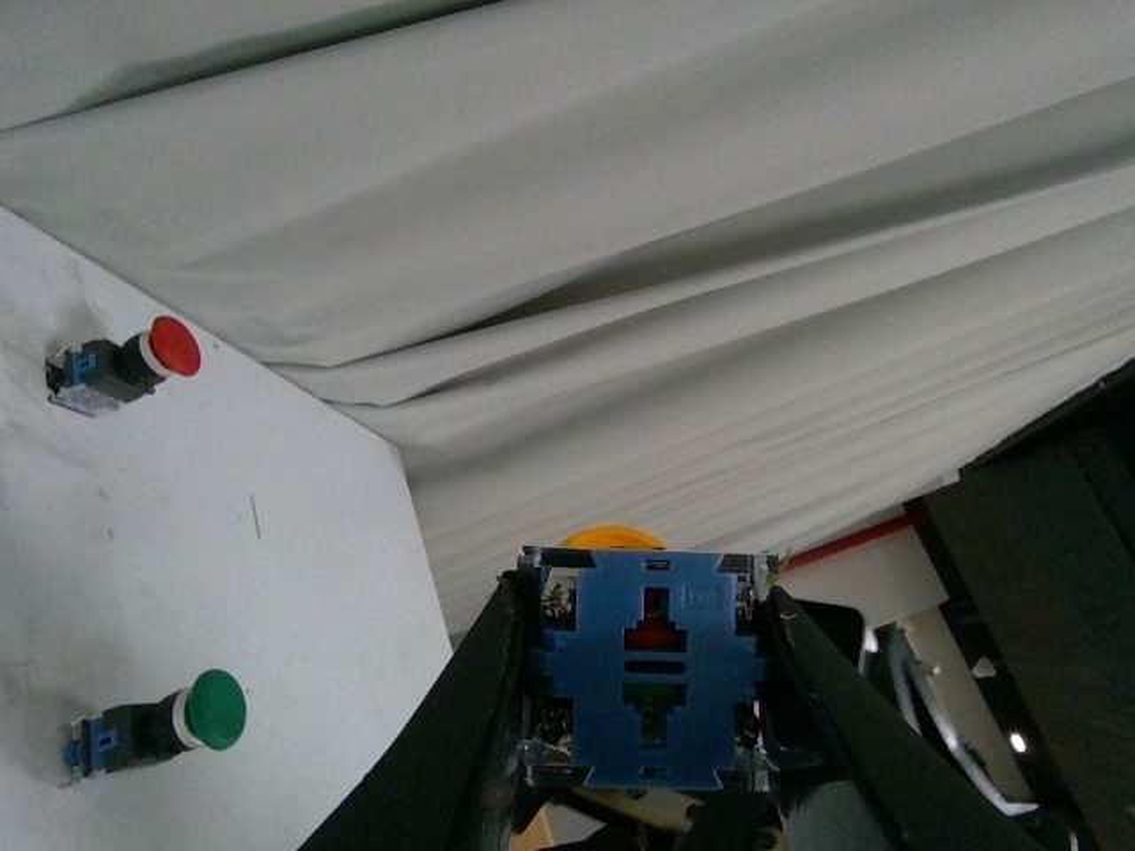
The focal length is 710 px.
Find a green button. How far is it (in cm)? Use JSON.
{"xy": [215, 708], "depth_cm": 34.2}
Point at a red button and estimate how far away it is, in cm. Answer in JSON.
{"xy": [174, 346], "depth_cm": 41.3}
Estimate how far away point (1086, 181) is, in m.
0.680
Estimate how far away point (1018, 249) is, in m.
0.854
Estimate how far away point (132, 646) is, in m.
0.399
